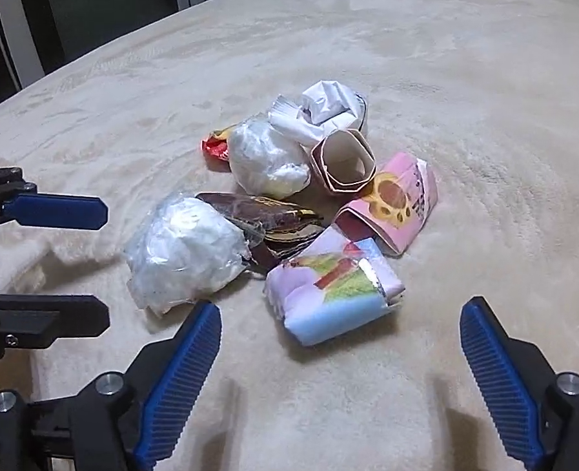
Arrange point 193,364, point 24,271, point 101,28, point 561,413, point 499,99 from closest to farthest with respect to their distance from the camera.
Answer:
point 561,413, point 193,364, point 24,271, point 499,99, point 101,28

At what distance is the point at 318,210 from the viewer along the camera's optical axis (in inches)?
9.11

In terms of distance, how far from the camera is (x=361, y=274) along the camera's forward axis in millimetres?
150

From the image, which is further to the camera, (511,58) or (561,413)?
(511,58)

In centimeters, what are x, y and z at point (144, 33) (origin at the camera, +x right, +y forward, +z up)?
(-26.9, 60.6, 34.9)

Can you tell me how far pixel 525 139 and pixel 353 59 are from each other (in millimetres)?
202

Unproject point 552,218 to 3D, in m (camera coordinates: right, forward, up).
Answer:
(0.147, 0.187, 0.007)

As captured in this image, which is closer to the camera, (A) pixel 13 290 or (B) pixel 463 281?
(B) pixel 463 281

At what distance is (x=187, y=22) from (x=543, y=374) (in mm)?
712

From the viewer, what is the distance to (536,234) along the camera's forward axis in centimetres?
18.2

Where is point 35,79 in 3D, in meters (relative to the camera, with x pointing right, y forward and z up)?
(-0.909, 1.097, 0.510)

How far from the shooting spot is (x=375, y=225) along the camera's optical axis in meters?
0.194

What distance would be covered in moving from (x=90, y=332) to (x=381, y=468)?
11.9cm

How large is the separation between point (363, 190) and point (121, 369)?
0.154 m

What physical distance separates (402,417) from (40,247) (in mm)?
258

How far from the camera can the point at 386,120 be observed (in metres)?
0.282

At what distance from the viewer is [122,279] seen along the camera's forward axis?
0.216 m

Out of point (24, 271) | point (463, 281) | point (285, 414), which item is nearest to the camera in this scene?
point (285, 414)

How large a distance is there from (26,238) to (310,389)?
0.243 meters

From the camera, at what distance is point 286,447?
0.137 meters

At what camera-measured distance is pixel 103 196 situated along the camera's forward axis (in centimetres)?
27.2

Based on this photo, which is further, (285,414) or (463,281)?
(463,281)

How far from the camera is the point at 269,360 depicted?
0.540 ft
